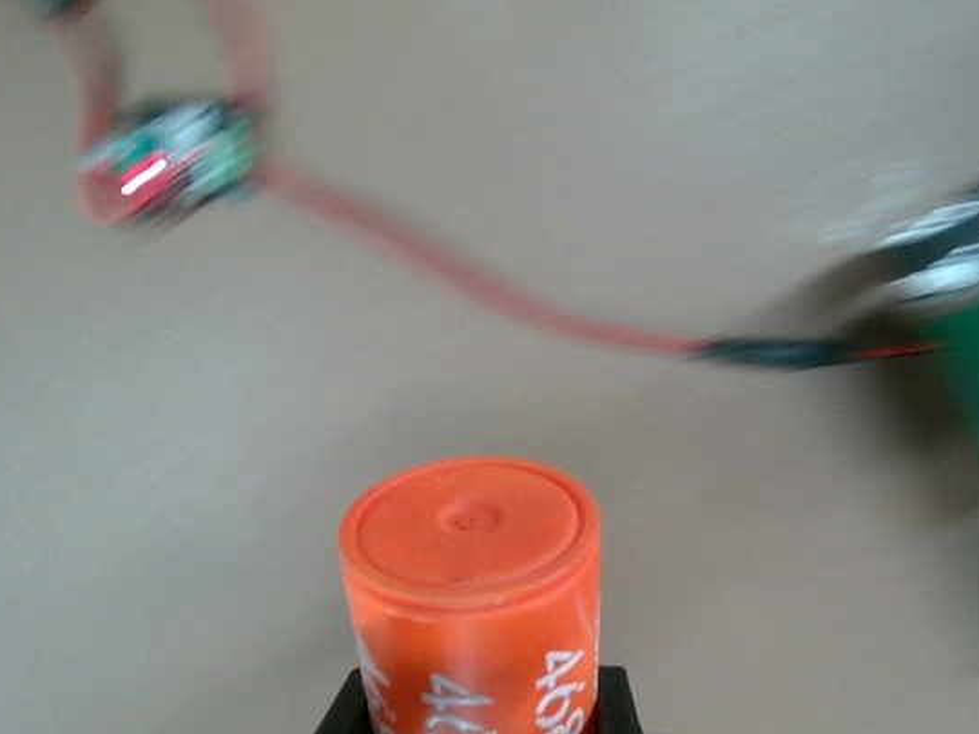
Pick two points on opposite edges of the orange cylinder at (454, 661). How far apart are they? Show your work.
Actual size ≈ 4.2 cm
Edges: (359, 661), (597, 661)
Apparent size = 597 - 359 = 238 px
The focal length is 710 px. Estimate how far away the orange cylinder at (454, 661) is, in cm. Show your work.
Distance from the camera = focal length * actual size / apparent size = 710 * 4.2 / 238 = 12.5 cm
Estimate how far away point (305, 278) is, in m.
0.288
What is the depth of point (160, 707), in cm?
35.0
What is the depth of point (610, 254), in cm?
27.4
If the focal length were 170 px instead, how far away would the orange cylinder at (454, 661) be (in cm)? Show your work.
Distance from the camera = focal length * actual size / apparent size = 170 * 4.2 / 238 = 3.0 cm
